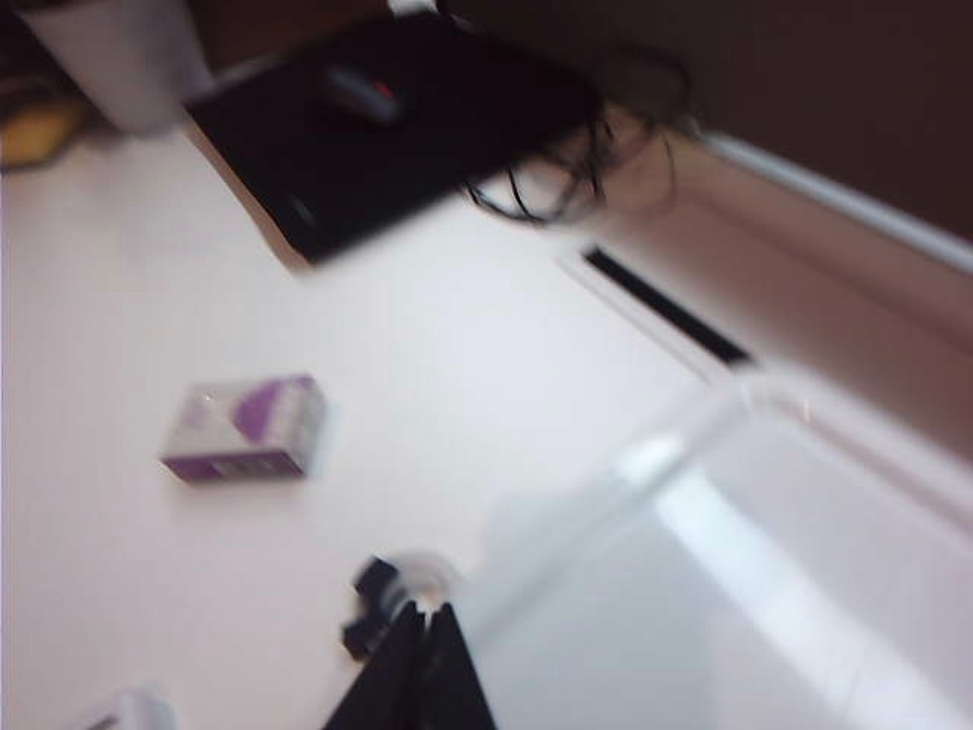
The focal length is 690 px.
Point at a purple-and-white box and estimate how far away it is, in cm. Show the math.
Pixel: (254, 426)
Endpoints: (172, 431), (321, 424)
Apparent span = sqrt((321 - 172)^2 + (431 - 424)^2) = 149 px
True span: about 7.9 cm
Distance from the camera = focal length * true span / apparent span = 690 * 7.9 / 149 = 36.6 cm
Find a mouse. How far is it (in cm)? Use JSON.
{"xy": [350, 95], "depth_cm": 60.8}
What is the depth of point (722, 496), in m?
0.320
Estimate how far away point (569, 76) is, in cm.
59.9
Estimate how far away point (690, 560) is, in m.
0.302
